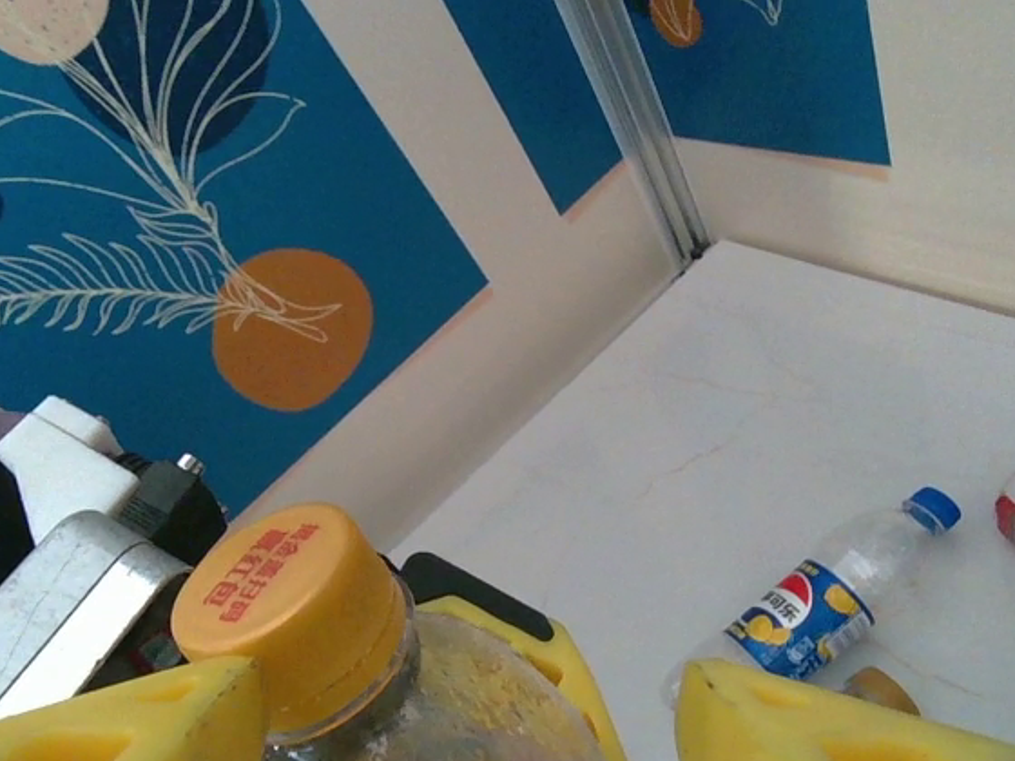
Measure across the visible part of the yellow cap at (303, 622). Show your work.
Actual size ≈ 3.1 cm
Edges: (222, 540), (375, 694)
Size in the image = √((375 − 222)² + (694 − 540)²) = 217 px
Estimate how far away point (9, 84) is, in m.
0.511
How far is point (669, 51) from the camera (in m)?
0.669
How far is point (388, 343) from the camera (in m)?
0.740
